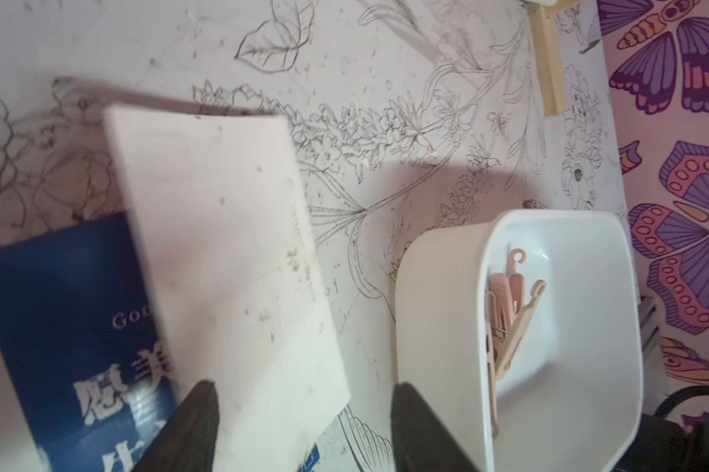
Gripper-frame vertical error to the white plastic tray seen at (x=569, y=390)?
19.1cm down.
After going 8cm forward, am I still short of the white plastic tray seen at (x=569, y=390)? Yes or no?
Yes.
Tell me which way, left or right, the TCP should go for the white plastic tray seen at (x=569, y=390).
Right.
